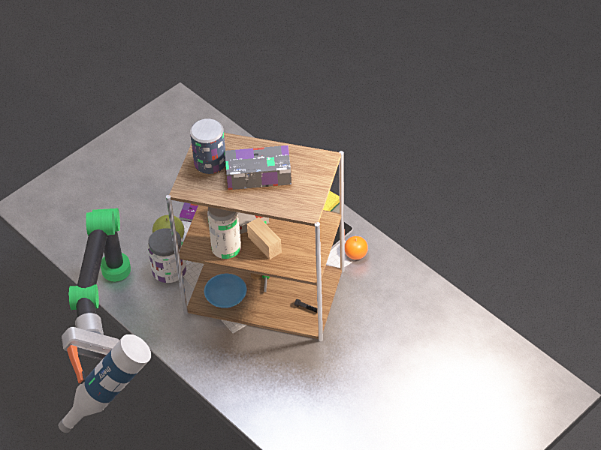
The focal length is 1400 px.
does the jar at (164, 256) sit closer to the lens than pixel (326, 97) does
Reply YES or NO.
YES
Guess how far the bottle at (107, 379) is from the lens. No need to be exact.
10 ft
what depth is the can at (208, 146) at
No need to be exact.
10 ft
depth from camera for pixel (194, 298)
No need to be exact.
11 ft
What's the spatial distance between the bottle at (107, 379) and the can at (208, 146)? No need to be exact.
2 ft
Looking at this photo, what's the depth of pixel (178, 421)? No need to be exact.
13 ft
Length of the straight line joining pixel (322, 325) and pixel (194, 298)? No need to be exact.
1 ft
